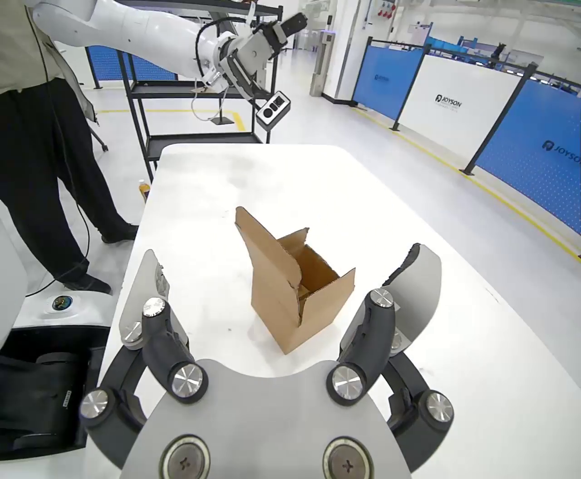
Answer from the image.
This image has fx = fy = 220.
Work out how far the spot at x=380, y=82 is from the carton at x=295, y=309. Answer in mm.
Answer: About 4486 mm apart.
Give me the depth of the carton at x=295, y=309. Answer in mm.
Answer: Its depth is about 193 mm.
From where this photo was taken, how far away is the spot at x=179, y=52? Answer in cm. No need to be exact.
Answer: It's roughly 38 cm from the lens.
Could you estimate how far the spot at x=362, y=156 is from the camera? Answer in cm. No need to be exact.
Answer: The spot at x=362, y=156 sits about 252 cm away.
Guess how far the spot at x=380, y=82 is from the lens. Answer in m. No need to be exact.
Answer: About 3.43 m.
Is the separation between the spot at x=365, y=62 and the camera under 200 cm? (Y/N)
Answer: N.
